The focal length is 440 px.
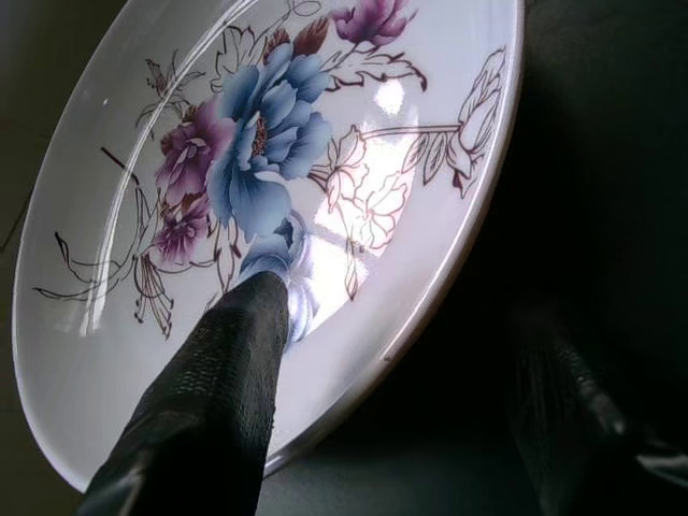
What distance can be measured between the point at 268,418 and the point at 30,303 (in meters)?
0.157

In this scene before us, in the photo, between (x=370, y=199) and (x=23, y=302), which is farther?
(x=23, y=302)

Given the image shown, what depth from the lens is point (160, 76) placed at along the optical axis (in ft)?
0.692

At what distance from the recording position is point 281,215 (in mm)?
149

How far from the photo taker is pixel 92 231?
0.670 ft

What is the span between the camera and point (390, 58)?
136 millimetres

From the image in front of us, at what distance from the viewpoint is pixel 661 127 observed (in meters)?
0.095

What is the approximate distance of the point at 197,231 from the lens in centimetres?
17.5

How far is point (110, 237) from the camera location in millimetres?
203

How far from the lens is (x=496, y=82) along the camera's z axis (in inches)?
3.80

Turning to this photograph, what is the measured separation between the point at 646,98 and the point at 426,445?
95 mm

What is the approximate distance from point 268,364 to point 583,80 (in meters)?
0.100

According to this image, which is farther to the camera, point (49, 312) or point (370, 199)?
point (49, 312)

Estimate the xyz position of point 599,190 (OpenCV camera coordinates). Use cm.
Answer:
(5.8, -1.4, 9.8)

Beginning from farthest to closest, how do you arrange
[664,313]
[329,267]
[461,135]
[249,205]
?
[249,205] → [329,267] → [461,135] → [664,313]

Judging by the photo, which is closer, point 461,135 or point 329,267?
point 461,135

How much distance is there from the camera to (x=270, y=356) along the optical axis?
8.2cm

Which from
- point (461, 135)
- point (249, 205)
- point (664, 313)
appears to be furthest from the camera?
point (249, 205)

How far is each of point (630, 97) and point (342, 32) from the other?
9.5cm

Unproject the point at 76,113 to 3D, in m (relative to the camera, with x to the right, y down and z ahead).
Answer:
(-0.129, -0.067, 0.209)

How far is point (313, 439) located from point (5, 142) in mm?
289

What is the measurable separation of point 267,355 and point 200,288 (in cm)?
9.3

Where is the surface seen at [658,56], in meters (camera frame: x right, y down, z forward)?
(0.072, -0.045, 0.099)
